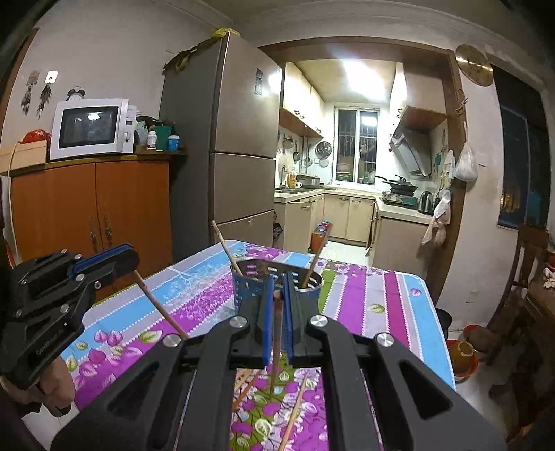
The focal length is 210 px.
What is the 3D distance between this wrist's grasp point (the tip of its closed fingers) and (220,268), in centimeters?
54.2

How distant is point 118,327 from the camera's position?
31.8 centimetres

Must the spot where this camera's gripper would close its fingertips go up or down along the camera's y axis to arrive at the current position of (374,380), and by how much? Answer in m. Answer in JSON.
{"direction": "down", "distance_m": 0.018}

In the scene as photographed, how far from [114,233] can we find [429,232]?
1.89 meters

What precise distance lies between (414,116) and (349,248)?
2.06 m

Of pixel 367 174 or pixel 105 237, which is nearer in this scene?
pixel 105 237

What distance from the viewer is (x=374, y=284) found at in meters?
0.57

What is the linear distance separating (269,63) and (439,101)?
4.386 feet

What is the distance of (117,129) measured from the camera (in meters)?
0.61

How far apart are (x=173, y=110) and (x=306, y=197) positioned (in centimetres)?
168.2

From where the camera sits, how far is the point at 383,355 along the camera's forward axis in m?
0.06

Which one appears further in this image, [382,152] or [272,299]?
[382,152]

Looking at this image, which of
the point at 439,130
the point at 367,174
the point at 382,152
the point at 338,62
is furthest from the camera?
the point at 367,174

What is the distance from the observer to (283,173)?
2.94 metres

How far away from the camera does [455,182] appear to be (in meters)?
1.04

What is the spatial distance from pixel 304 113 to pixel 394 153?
1.65 m

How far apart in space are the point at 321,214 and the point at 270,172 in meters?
1.92

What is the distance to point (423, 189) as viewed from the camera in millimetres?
1884

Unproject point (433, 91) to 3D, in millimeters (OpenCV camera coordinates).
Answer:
(1237, -1103, 1082)

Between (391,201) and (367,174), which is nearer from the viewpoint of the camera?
(391,201)

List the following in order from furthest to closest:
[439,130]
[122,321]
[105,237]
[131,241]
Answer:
[439,130], [131,241], [105,237], [122,321]

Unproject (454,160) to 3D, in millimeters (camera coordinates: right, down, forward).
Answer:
(1198, -471, 1024)

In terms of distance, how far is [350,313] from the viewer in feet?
1.45

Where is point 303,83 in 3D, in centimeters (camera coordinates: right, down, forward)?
(31.3, -185.0, 222.1)

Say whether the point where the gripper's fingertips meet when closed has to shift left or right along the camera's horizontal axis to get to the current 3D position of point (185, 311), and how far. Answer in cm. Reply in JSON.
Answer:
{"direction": "left", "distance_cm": 20.8}

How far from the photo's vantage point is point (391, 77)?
5.908 ft

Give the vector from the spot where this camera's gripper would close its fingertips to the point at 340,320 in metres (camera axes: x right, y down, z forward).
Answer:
(0.133, 0.162, 0.291)
